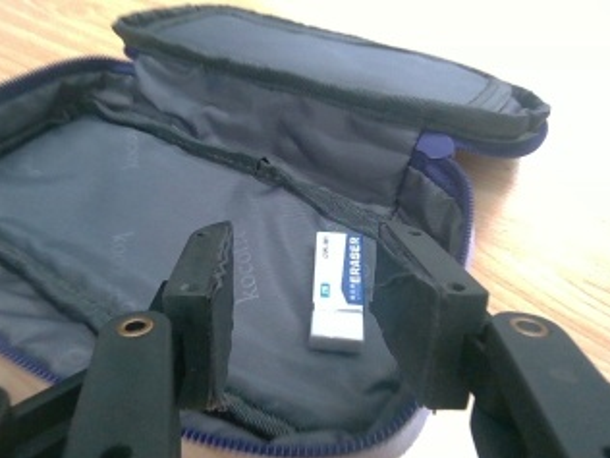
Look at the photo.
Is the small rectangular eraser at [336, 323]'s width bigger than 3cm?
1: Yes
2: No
2
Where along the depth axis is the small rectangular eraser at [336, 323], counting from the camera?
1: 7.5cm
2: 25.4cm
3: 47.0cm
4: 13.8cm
4
